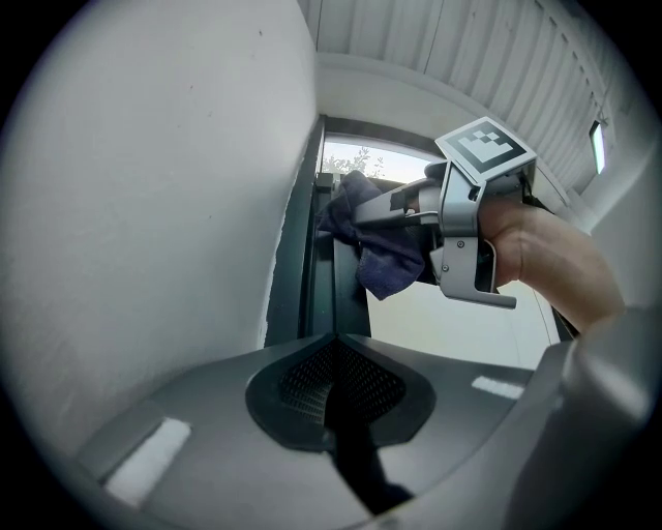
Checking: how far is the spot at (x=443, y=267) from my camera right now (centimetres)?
11.0 centimetres
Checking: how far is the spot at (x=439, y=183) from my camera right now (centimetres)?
11.2 centimetres
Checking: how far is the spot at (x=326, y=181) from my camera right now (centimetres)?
28.1 centimetres
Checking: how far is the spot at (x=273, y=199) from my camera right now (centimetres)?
15.6 centimetres
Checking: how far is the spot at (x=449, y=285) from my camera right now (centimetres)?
10.6 centimetres
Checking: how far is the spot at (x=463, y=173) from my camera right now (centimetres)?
8.8 centimetres
